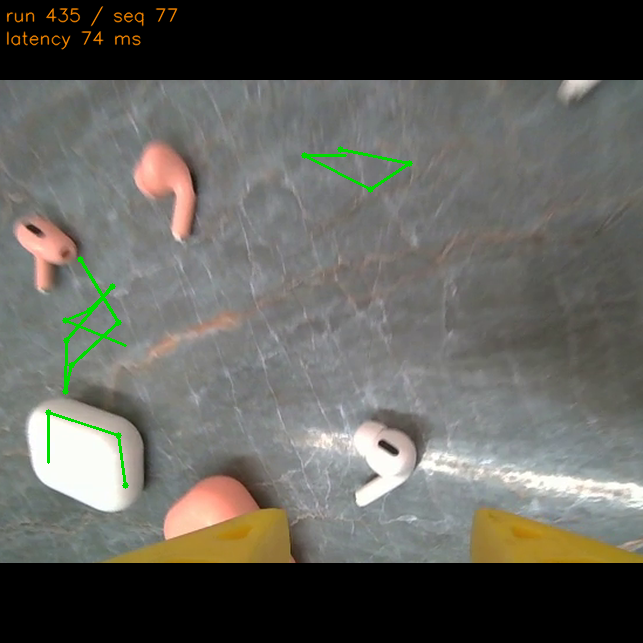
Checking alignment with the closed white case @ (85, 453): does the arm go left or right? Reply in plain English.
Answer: The closed white case @ (85, 453) is positioned to the gripper's left.
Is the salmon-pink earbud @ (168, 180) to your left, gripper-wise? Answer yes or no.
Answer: Yes.
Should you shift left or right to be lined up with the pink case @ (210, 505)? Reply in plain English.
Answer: Relative to the gripper, the pink case @ (210, 505) is on the left.
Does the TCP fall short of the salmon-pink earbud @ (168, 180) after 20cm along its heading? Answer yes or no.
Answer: No.
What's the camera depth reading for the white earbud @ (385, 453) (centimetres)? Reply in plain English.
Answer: In this image, the depth of the white earbud @ (385, 453) is roughly 14.5cm.
